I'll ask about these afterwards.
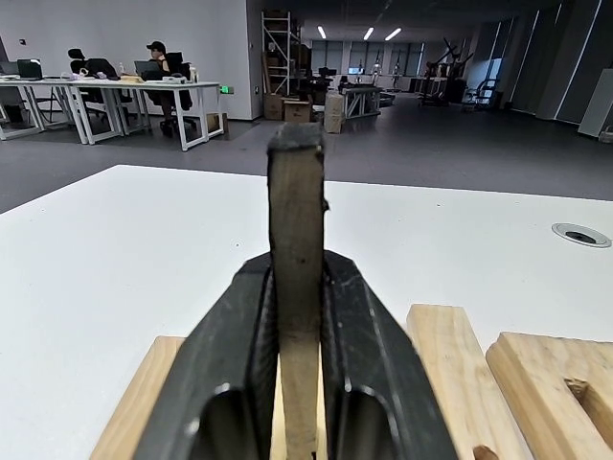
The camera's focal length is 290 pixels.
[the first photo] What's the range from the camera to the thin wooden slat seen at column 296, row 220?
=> 0.067 m.
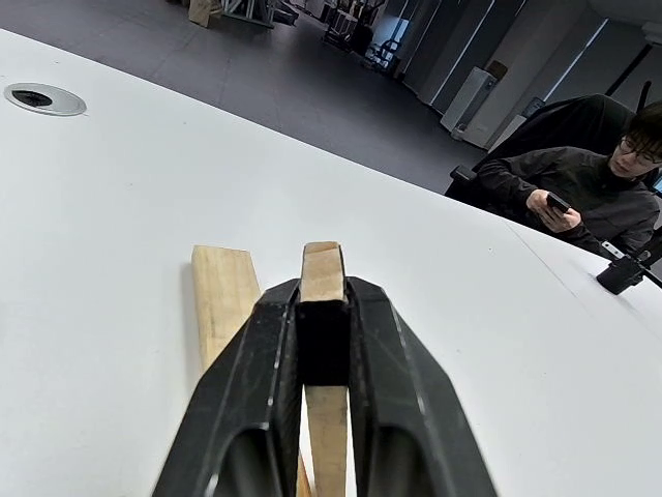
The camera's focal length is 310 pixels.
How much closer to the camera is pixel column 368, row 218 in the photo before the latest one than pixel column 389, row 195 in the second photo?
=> 0.110 m.
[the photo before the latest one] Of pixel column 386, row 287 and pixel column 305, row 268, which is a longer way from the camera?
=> Pixel column 386, row 287.
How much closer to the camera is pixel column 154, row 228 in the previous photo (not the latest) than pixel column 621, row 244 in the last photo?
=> 0.779 m.
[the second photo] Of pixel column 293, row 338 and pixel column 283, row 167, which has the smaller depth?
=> Pixel column 293, row 338.
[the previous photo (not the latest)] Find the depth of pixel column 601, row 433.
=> 0.134 m.
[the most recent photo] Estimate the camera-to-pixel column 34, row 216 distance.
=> 0.190 m.
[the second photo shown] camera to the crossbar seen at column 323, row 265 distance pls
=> 0.083 m.
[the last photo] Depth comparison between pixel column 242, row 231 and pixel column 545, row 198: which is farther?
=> Pixel column 545, row 198.
